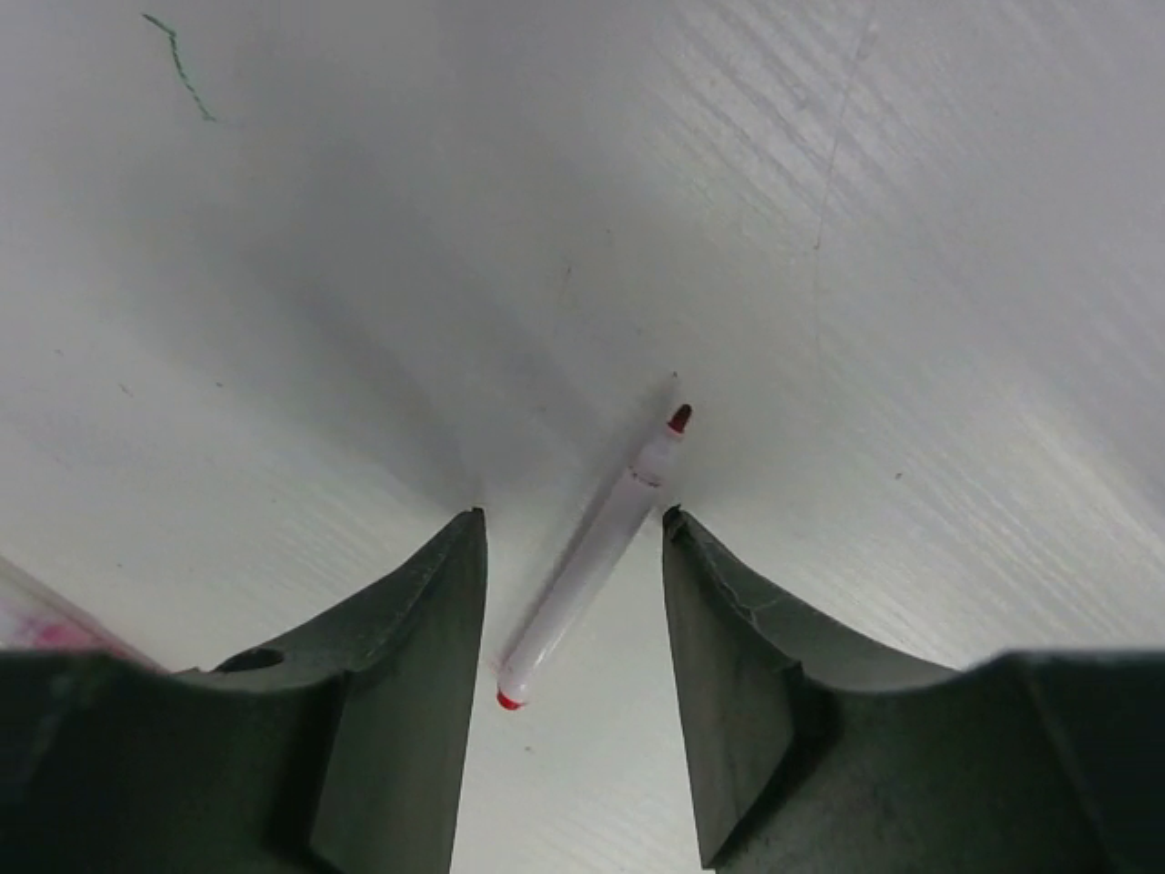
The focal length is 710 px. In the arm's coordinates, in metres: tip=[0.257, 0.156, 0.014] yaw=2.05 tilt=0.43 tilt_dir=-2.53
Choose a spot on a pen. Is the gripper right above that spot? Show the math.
Pen: at (588, 565)
Where the gripper would land: (574, 508)
Gap right in the picture ≈ 0.003 m
Gap up in the picture ≈ -0.013 m
Picture right, in the arm's axes = (cos(yaw), sin(yaw)) = (cos(2.05), sin(2.05)) = (-0.461, 0.887)
Picture up, in the arm's axes = (-sin(yaw), cos(yaw)) = (-0.887, -0.461)
Move = gap right * picture right + gap up * picture up = 0.003 * (-0.461, 0.887) + (-0.013) * (-0.887, -0.461) = (0.010, 0.009) m
Goal = tip + move = (0.257, 0.156) + (0.010, 0.009) = (0.267, 0.165) m
Distance to move = sqrt(0.010^2 + 0.009^2) = 0.013 m
Lined up (within 0.02 m)? 0.013 < 0.02, so yes
